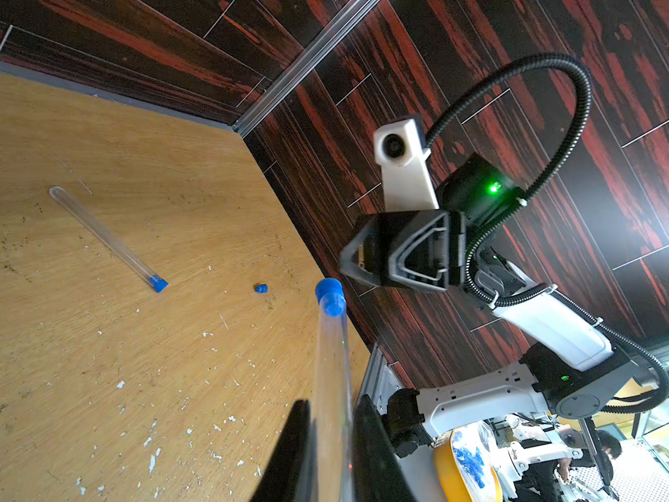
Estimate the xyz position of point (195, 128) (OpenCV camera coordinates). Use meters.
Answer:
(-0.316, -0.261, 0.635)

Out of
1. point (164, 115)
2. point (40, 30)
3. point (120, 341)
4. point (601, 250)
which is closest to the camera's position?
point (120, 341)

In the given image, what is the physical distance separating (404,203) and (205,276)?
1.122 feet

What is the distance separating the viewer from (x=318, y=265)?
85.3 centimetres

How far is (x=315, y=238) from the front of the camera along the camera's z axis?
83.5 cm

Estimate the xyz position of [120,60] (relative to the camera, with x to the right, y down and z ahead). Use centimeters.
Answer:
(-34.1, -28.2, 44.0)

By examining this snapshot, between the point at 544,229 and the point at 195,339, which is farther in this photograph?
the point at 544,229

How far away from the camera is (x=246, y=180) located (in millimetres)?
708

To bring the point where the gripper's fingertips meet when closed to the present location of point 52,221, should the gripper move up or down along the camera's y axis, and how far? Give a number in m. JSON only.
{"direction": "up", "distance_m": 0.082}

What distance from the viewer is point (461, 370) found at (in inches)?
31.72

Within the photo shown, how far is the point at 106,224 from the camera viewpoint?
0.36 meters

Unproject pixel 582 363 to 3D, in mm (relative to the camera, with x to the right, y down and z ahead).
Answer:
(338, 144, 392)

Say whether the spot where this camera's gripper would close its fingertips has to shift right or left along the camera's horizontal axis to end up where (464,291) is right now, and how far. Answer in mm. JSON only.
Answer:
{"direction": "right", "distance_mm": 136}

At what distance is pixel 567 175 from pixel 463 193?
1.676 ft

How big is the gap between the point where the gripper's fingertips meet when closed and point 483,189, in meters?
0.27

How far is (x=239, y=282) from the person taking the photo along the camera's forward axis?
514 mm

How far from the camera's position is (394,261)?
24.9cm

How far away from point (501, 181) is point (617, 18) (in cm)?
58.1

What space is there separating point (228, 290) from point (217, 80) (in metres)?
0.44

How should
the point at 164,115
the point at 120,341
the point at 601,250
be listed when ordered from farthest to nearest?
the point at 601,250 > the point at 164,115 > the point at 120,341

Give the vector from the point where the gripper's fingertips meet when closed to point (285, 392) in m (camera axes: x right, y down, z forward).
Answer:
(-0.082, 0.176, 0.385)

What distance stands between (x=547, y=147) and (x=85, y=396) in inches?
34.14

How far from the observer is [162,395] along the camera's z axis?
0.32m

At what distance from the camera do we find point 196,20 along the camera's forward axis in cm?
46.2

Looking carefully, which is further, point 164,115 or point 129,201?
point 164,115

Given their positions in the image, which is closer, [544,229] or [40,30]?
[40,30]

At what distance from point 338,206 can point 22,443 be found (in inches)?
26.99
